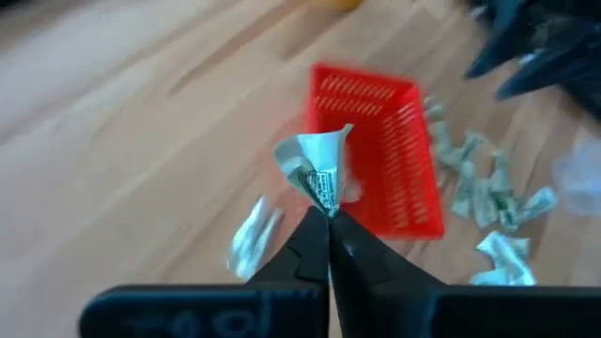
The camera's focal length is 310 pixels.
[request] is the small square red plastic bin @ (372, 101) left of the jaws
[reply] no
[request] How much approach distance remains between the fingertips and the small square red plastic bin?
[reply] 22 cm
